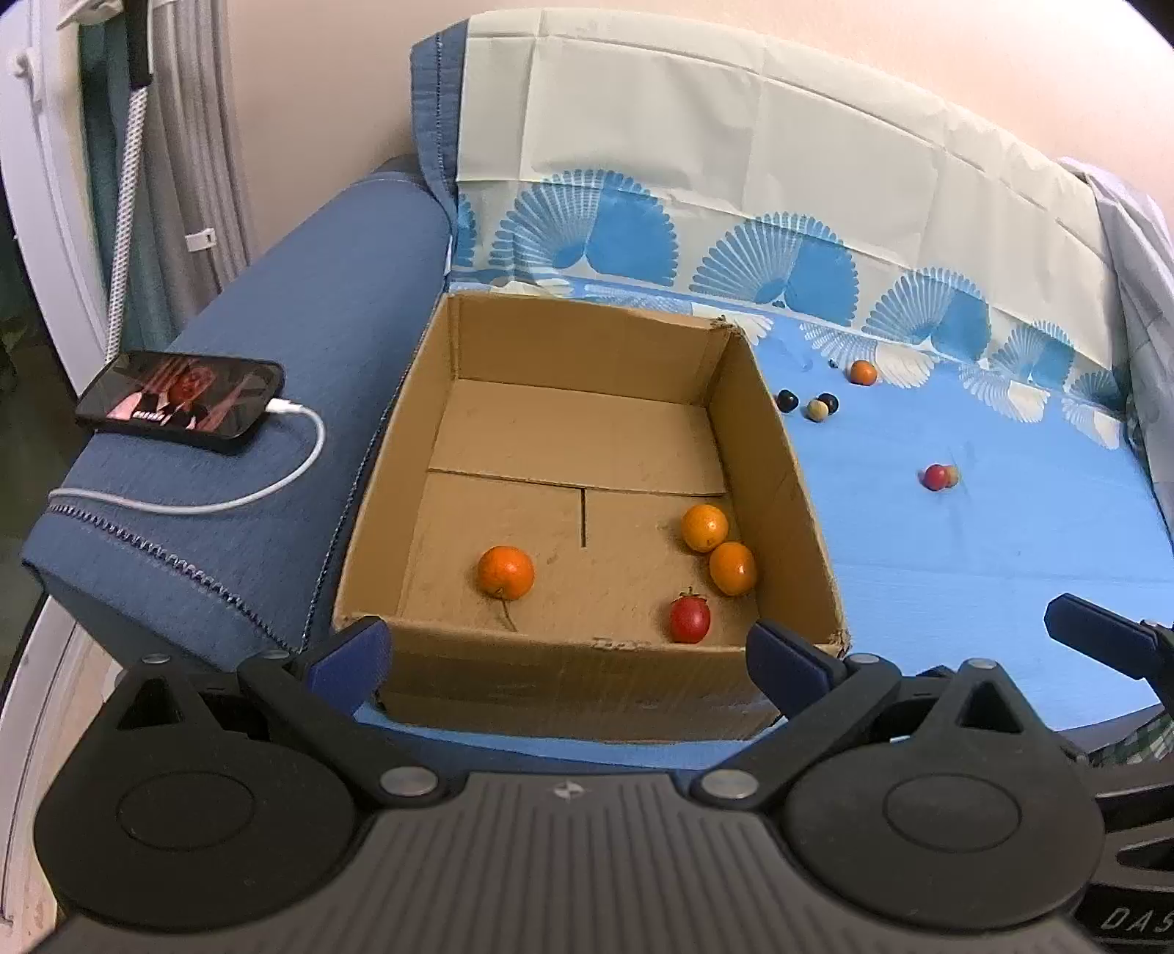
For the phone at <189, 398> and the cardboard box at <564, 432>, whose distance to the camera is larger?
Farther: the cardboard box

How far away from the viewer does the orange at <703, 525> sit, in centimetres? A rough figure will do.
The depth is 41 centimetres.

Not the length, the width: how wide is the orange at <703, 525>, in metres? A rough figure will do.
I'd say 0.04 metres.

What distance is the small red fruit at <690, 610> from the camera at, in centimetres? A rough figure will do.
It's roughly 36 centimetres from the lens.

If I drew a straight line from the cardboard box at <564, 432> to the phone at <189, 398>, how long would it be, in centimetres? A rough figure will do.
~33 centimetres

